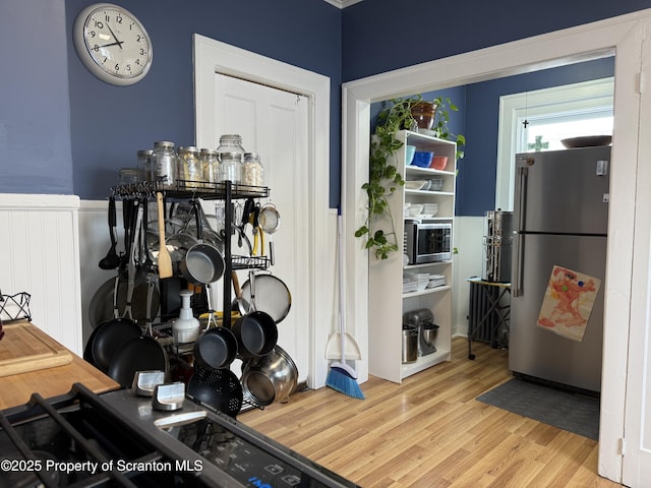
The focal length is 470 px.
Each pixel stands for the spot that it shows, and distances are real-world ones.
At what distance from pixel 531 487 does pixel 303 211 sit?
2069 millimetres

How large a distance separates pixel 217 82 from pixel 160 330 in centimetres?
150

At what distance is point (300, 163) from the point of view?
3.25 metres

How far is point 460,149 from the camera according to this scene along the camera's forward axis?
4.93m

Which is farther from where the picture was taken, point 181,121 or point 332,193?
point 332,193

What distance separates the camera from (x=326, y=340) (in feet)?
11.4

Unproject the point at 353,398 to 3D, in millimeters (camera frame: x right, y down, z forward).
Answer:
(195, 1074, 3283)

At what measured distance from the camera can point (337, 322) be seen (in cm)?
354

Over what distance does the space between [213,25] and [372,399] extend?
2.57m

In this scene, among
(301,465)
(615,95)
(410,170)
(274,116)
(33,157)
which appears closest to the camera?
(301,465)

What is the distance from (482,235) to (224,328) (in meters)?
3.70

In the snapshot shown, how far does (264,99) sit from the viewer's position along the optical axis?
301cm

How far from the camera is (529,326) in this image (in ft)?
11.9

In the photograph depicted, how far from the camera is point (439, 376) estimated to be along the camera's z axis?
12.3 feet

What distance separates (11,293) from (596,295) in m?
3.37

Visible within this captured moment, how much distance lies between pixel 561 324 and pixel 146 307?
9.53ft

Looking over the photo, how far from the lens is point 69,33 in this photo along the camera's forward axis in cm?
209

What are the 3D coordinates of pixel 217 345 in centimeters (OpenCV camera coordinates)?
(-40, 37, 173)

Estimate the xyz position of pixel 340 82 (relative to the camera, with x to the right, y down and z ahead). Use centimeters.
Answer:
(11, -118, 345)

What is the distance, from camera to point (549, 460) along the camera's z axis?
8.13 feet

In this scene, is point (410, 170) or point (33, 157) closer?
point (33, 157)

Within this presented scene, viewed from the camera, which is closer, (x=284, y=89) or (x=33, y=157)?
(x=33, y=157)

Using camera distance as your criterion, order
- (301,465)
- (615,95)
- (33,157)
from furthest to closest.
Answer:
(615,95) → (33,157) → (301,465)
